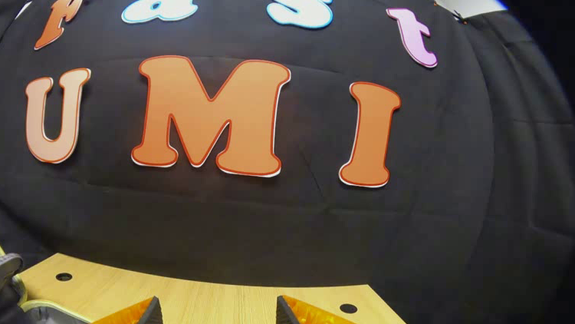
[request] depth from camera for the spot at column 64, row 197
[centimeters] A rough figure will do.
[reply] 48 centimetres.
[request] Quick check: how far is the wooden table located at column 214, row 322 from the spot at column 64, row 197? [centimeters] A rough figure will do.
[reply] 57 centimetres.
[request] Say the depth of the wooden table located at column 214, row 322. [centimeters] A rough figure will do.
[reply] 43 centimetres.
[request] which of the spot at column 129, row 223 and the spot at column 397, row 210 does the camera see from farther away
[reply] The spot at column 397, row 210.
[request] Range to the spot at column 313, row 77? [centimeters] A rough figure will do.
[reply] 56 centimetres.
